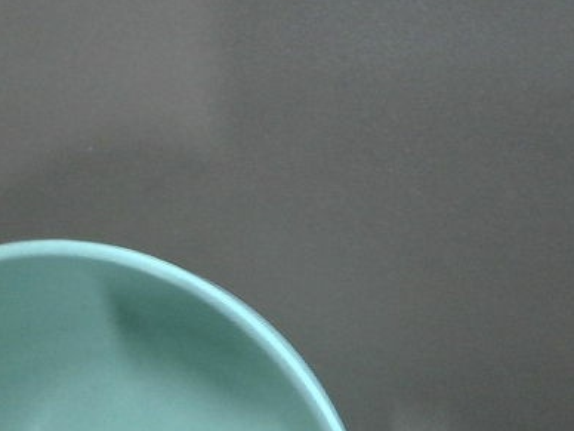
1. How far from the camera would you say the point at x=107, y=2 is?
0.204 meters
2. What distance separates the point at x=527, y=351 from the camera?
0.187 meters
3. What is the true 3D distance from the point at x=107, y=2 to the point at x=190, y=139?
0.049 meters
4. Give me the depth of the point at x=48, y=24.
0.208 meters
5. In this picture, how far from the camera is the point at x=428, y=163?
0.190 meters
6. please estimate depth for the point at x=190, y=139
0.201 meters
